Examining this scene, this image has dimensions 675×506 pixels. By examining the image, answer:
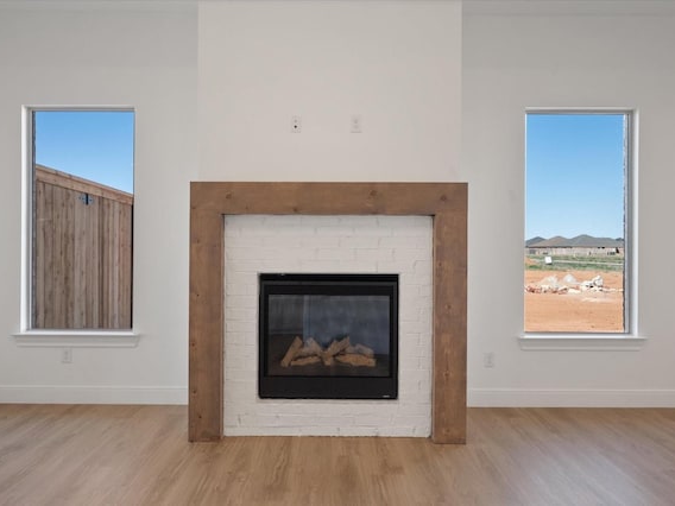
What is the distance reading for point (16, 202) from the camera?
3485 mm

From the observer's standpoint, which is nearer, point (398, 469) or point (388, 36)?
point (398, 469)

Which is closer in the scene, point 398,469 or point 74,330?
point 398,469

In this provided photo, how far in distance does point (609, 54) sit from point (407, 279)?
7.63 feet

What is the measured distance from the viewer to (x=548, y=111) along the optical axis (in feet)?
11.8

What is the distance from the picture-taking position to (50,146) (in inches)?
143

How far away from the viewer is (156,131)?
137 inches

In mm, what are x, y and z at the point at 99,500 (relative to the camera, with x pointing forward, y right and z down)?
(2096, -1048, 1090)

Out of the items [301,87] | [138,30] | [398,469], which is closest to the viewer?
[398,469]

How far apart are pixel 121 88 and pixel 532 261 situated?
10.9 ft

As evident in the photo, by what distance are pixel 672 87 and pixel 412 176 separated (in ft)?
7.30

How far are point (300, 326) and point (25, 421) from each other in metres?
1.91

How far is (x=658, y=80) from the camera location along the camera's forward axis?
11.6 ft

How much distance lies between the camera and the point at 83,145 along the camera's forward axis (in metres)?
3.66

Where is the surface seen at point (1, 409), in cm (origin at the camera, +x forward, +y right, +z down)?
(332, -235, 109)

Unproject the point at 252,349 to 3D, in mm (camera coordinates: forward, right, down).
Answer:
(2875, -510, 582)

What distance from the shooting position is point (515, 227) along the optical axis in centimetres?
352

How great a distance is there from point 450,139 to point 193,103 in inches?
73.6

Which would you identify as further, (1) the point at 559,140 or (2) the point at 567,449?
(1) the point at 559,140

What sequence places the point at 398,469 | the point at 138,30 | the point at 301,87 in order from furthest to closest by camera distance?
the point at 138,30
the point at 301,87
the point at 398,469

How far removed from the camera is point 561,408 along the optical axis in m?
3.47

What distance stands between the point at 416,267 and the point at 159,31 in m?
2.52

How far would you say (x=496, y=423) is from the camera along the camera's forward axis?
124 inches
